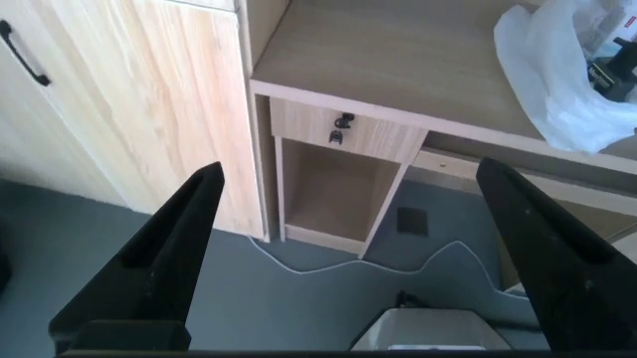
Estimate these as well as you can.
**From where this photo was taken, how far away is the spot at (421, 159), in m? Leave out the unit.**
0.661

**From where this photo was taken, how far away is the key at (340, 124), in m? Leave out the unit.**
0.602

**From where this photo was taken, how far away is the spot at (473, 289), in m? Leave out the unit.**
1.123

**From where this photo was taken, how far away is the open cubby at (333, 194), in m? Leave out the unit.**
1.137

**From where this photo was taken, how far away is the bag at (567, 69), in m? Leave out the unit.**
0.495

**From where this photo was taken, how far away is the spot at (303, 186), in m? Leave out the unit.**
1.142

